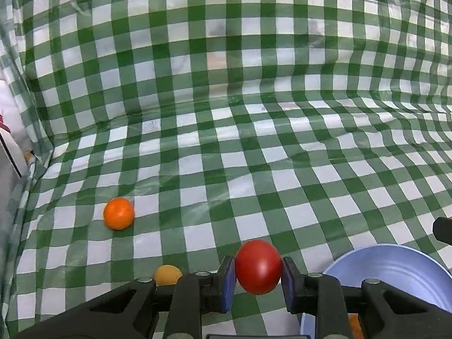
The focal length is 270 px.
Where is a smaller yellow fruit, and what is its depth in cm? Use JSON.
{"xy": [166, 275], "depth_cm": 24.3}
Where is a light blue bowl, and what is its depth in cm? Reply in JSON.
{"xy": [402, 267], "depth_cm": 26.9}
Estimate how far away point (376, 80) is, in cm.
50.8
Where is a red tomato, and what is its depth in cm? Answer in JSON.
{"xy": [258, 260], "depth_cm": 14.0}
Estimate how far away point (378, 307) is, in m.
0.075
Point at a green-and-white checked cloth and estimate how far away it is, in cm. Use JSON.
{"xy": [313, 107], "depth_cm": 47.0}
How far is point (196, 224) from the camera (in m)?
0.306
